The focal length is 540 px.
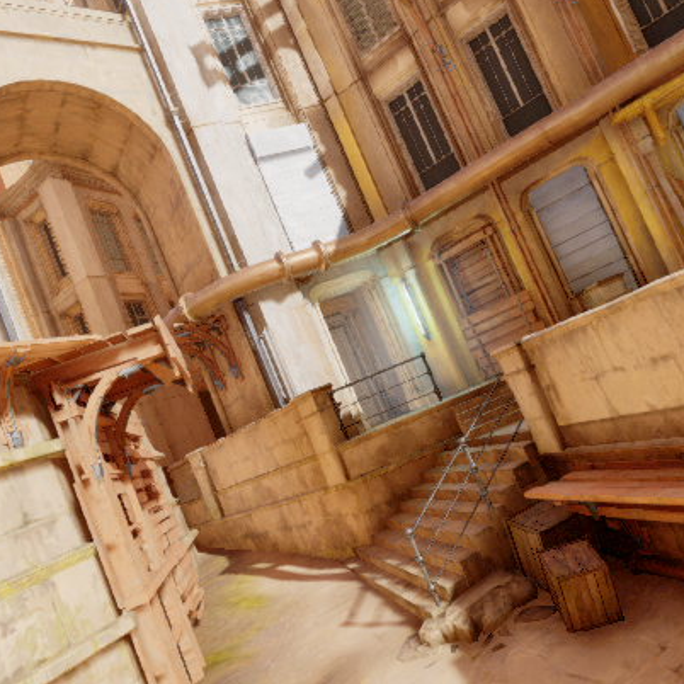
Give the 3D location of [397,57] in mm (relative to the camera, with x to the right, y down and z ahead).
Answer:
(1339, -6682, 13205)

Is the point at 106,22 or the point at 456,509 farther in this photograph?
the point at 106,22

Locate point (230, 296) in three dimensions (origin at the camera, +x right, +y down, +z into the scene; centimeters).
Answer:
(-237, -93, 1186)

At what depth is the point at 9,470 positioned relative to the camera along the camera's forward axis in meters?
6.00

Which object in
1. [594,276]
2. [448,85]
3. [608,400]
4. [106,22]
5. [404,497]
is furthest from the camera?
[106,22]

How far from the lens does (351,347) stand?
50.7ft

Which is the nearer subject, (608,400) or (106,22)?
(608,400)

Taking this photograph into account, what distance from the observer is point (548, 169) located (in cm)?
1141

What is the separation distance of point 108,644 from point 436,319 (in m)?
9.30

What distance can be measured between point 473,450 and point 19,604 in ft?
20.5

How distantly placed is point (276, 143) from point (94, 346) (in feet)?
27.2

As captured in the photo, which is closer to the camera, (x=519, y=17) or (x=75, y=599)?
(x=75, y=599)

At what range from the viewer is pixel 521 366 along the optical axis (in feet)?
22.4

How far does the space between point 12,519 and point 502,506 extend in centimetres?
565

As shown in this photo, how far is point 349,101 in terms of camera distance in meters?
13.8

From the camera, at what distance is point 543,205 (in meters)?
11.7

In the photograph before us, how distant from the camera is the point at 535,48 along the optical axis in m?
11.6

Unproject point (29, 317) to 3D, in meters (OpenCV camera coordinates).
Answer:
(-11.49, -0.84, 20.64)

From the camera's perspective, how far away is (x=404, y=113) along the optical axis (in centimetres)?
1354

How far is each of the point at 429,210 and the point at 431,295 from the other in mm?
2135

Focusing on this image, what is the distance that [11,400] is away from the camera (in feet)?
20.2

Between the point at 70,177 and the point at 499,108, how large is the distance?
52.8ft

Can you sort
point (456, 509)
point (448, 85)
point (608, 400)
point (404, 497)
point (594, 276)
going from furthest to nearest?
point (448, 85)
point (594, 276)
point (404, 497)
point (456, 509)
point (608, 400)
